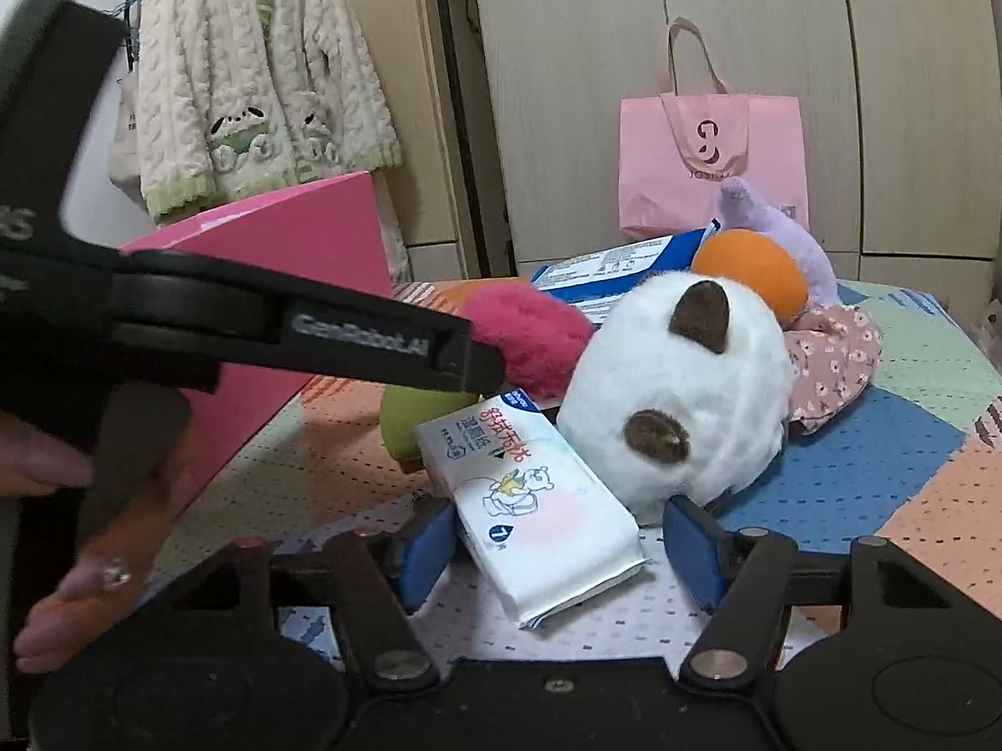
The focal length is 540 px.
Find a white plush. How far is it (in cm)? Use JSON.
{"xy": [679, 386], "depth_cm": 14.4}
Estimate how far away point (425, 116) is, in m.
1.088
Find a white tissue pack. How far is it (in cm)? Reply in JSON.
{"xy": [538, 500], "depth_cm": 15.2}
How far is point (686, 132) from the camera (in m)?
0.822
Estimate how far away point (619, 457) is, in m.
0.156
